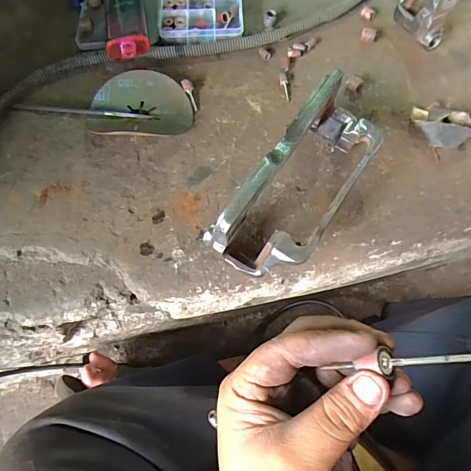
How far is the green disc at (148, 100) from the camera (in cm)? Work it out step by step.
Edge pixels: (86, 119), (194, 118)
Real size ≈ 11.5 cm
Size in pixels = √((194 - 86)² + (119 - 118)²) = 108 px
Focal length ≈ 390 px
Distance = focal length · real size / size in pixels = 390 · 11.5 / 108 = 41.5 cm
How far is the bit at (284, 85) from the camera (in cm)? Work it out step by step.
Edge pixels: (283, 72), (286, 102)
Real size ≈ 3.3 cm
Size in pixels = √((286 - 283)² + (102 - 72)²) = 30 px
Distance = focal length · real size / size in pixels = 390 · 3.3 / 30 = 42.9 cm
